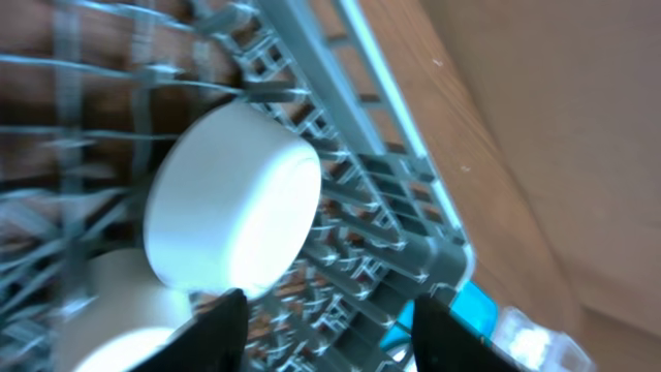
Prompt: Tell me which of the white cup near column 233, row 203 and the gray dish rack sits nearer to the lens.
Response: white cup

